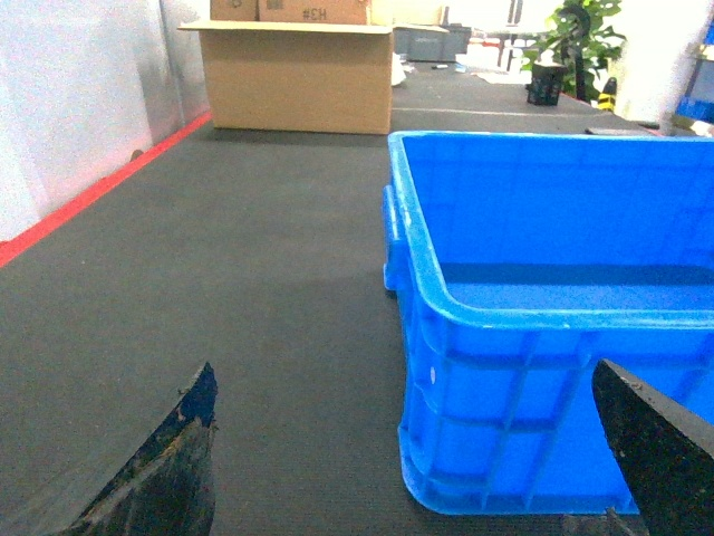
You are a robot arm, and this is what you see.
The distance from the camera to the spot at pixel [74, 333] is 454mm.
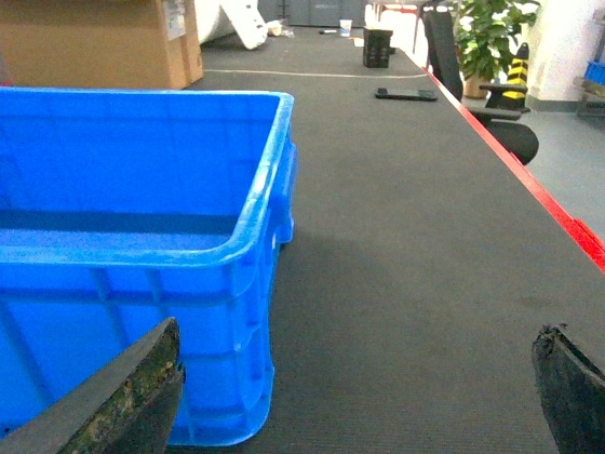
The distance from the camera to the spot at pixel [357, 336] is 404mm.
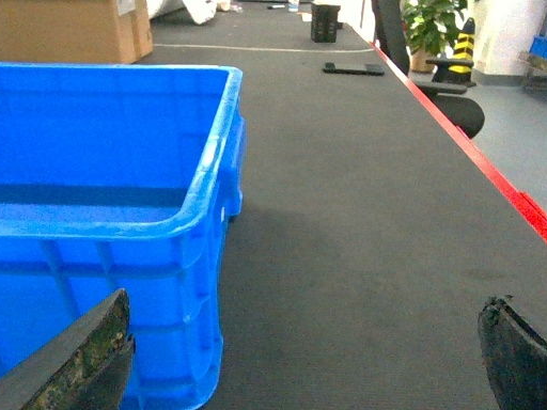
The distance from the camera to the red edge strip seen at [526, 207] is 583mm.
